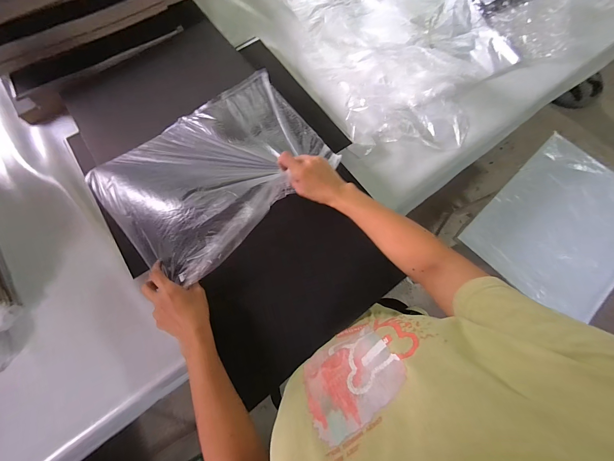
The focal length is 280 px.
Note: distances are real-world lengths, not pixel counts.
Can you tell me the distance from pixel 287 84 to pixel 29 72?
562mm

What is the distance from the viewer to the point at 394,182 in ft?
2.003

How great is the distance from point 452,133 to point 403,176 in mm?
151

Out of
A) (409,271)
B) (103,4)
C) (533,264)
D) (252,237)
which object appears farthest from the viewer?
(533,264)

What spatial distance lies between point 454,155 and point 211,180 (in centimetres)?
53.1

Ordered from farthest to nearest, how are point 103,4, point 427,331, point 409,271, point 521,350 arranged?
point 103,4 > point 409,271 > point 427,331 > point 521,350

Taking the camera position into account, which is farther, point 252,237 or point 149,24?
point 149,24

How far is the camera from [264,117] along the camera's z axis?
577 mm

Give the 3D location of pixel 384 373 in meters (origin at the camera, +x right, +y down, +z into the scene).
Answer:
(0.072, 0.133, 0.264)

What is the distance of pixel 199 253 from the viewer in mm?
446

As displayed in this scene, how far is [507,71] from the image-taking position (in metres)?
0.676

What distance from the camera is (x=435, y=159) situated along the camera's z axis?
632 millimetres

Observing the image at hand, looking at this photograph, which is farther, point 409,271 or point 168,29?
point 168,29

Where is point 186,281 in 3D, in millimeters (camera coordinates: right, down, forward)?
(-190, 81, 450)

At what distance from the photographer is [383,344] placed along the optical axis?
0.287 meters

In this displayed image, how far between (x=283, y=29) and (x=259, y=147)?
41.9cm

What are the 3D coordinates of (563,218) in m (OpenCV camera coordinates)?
(0.744, -0.035, 0.827)

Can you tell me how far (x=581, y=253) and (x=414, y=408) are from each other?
873mm

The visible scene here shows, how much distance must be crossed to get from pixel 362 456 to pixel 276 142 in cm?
48.9

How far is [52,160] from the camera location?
0.643 metres

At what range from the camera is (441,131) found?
25.07 inches

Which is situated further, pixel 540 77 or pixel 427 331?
pixel 540 77

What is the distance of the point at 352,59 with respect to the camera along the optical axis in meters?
0.704
